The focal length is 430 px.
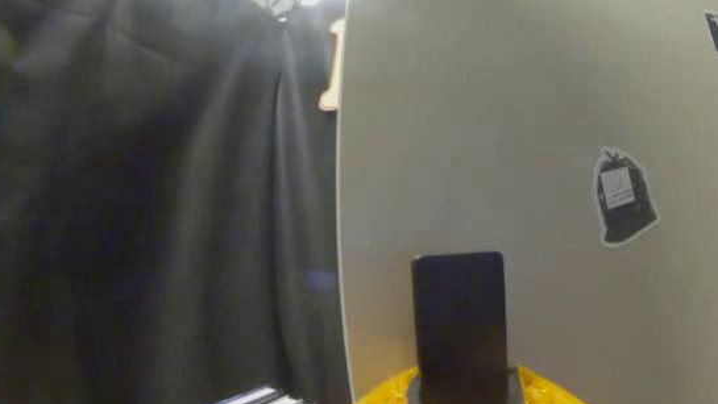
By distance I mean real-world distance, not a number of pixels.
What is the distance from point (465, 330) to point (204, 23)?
0.94 metres

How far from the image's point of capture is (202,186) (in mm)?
861

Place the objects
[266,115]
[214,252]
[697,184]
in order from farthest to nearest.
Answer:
1. [266,115]
2. [214,252]
3. [697,184]

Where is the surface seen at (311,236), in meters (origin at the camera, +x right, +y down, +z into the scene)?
(-0.109, 0.087, 0.965)

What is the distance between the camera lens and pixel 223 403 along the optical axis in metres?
0.60

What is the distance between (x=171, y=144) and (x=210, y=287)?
1.082 feet

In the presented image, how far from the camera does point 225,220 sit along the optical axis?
90.9cm

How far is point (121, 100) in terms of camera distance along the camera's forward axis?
0.68 meters

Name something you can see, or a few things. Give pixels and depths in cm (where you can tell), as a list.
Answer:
- pale shoe cabinet door [551,99]
- dark upright handle [459,361]: 13.4 cm

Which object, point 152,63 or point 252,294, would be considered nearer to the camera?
point 152,63

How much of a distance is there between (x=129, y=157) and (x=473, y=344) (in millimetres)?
748

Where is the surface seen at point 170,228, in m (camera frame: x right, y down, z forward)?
(-0.372, 0.058, 0.784)

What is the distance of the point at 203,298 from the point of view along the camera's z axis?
82.5 centimetres

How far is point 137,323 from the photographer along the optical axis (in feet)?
2.24

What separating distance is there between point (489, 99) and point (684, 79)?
0.415ft

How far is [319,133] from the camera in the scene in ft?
3.21

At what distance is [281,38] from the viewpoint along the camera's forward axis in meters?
1.08

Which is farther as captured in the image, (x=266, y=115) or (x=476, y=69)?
(x=266, y=115)
